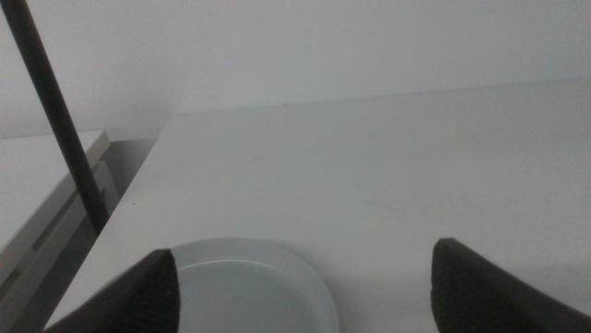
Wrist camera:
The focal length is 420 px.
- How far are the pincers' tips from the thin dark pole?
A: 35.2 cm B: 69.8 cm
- A
